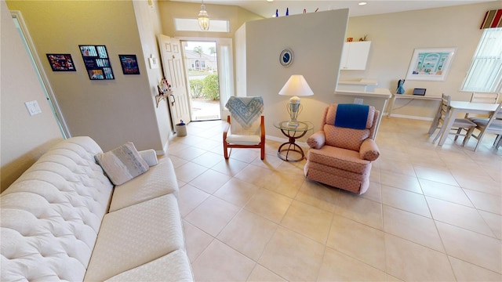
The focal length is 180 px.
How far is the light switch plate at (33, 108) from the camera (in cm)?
152.5
